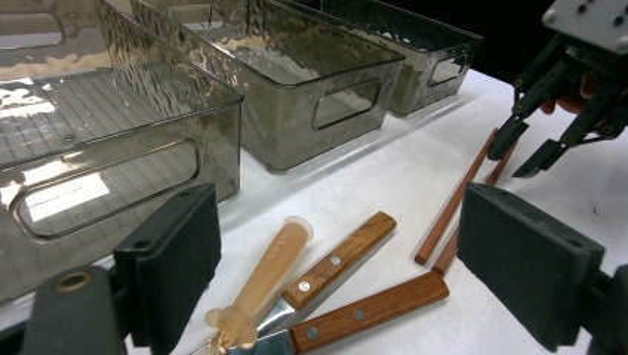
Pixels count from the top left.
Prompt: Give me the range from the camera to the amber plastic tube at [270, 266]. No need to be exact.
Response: 0.18 m

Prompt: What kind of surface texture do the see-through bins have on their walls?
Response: The walls of the bins have a wavy, rippled texture.

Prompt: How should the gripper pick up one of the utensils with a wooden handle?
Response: It should grip the utensil firmly around the middle of its wooden handle and keep clear of the metal end.

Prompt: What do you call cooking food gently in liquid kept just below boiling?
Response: Simmering

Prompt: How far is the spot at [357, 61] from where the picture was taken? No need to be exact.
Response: 0.34 m

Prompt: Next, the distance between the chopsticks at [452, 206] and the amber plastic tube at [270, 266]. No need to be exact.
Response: 0.16 m

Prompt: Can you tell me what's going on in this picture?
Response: Robot grippers are positioned over a white table with wooden-handled utensils, a translucent amber item and thin brown sticks, next to a row of smoky see-through bins.

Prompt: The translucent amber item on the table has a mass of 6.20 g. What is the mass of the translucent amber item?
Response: The translucent amber item has a mass of 6.20 g.

